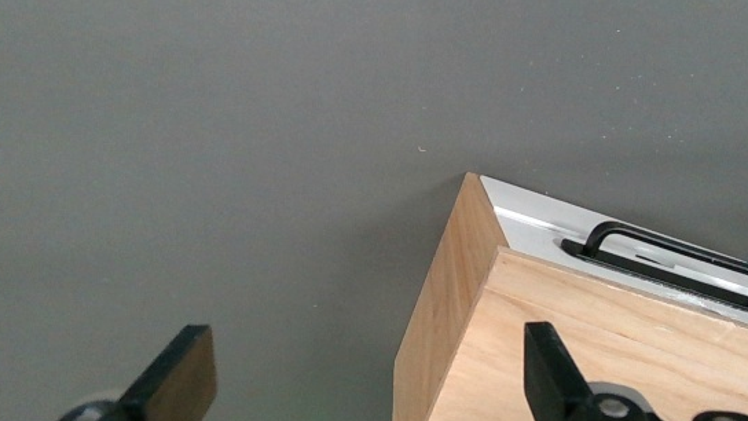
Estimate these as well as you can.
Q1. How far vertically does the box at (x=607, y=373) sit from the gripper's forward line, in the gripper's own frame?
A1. Down by 0.12m.

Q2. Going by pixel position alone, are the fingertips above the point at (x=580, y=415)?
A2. Yes.

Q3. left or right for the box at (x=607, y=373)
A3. Right.

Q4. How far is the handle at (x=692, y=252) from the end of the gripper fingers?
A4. About 0.36m.

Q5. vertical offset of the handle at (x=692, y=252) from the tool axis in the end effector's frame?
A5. Down by 0.04m.

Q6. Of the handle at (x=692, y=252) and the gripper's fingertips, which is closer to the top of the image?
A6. The handle at (x=692, y=252).

